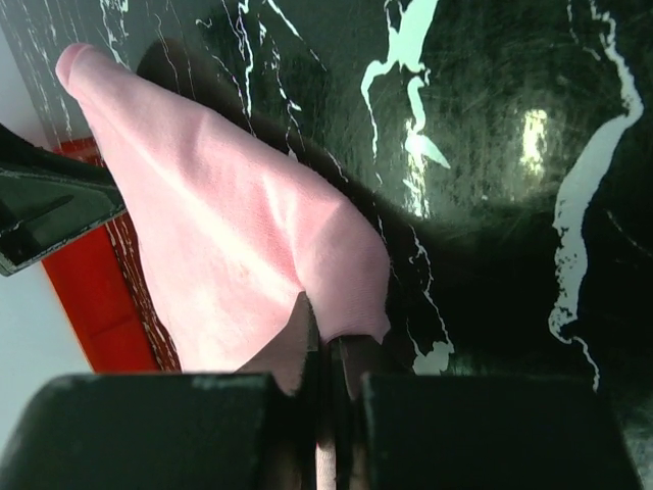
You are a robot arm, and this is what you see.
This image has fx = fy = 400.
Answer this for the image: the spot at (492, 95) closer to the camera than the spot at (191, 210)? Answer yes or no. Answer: Yes.
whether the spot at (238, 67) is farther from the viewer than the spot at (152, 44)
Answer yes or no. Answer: No.
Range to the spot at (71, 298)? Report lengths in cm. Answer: 48.6
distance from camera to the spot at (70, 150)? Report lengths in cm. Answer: 48.9
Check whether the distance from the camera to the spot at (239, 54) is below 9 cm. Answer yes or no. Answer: No.
